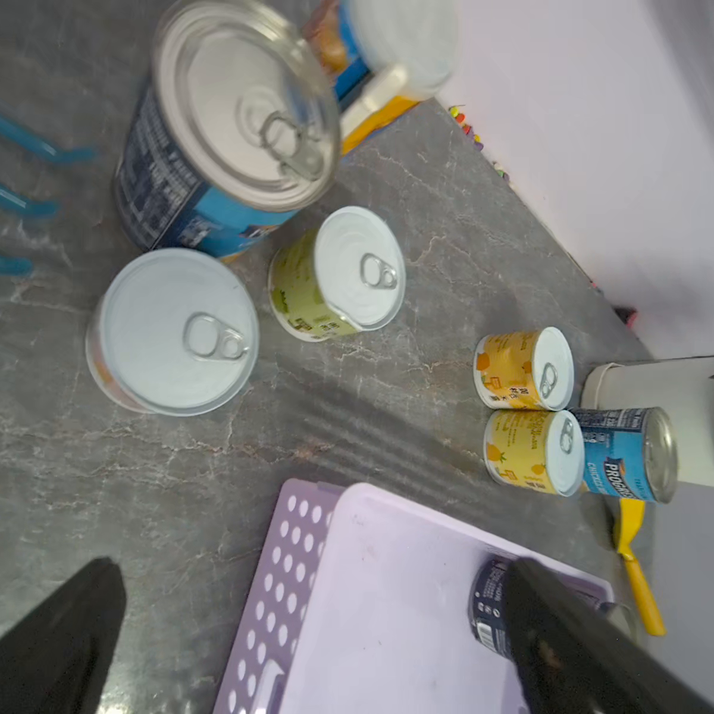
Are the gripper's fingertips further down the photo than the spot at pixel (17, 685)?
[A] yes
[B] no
B
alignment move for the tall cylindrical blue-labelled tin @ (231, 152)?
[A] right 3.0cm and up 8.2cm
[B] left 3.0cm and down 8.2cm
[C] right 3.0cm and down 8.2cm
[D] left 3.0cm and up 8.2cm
D
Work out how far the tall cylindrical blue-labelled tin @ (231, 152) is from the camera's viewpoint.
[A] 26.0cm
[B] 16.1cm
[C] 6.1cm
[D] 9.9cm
B
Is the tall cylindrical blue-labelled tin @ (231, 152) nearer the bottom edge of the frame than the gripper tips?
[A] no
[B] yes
A
